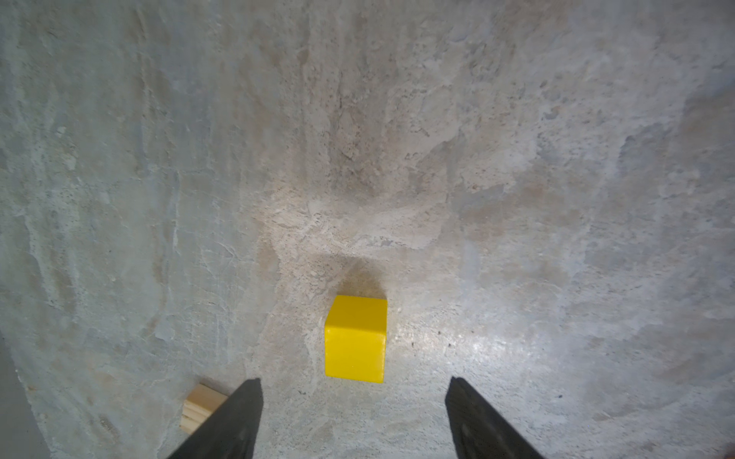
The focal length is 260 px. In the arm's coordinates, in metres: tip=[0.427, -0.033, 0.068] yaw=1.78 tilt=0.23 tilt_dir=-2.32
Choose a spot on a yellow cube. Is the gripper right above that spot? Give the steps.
Yellow cube: pixel (355, 340)
Going straight down, the gripper lands at: (360, 340)
Gap right in the picture: about -0.002 m
Gap up in the picture: about -0.001 m
Picture right, in the arm's axes = (cos(yaw), sin(yaw)) = (cos(1.78), sin(1.78)) = (-0.208, 0.978)
Picture up, in the arm's axes = (-sin(yaw), cos(yaw)) = (-0.978, -0.208)
Move = gap right * picture right + gap up * picture up = -0.002 * (-0.208, 0.978) + (-0.001) * (-0.978, -0.208) = (0.001, -0.002) m
Goal = tip + move = (0.427, -0.033) + (0.001, -0.002) = (0.428, -0.035) m
Length of the move = sqrt(0.001^2 + (-0.002)^2) = 0.002 m
Lined up (within 0.02 m)? 0.002 < 0.02, so yes
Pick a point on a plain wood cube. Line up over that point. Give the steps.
Plain wood cube: pixel (200, 404)
Going straight down, the gripper lands at: (360, 340)
Gap right in the picture: about -0.111 m
Gap up in the picture: about -0.071 m
Picture right, in the arm's axes = (cos(yaw), sin(yaw)) = (cos(1.78), sin(1.78)) = (-0.208, 0.978)
Picture up, in the arm's axes = (-sin(yaw), cos(yaw)) = (-0.978, -0.208)
Move = gap right * picture right + gap up * picture up = -0.111 * (-0.208, 0.978) + (-0.071) * (-0.978, -0.208) = (0.093, -0.094) m
Goal = tip + move = (0.427, -0.033) + (0.093, -0.094) = (0.520, -0.127) m
Length of the move = sqrt(0.093^2 + (-0.094)^2) = 0.132 m
Lined up before the move (within 0.02 m)? 0.132 >= 0.02, so no
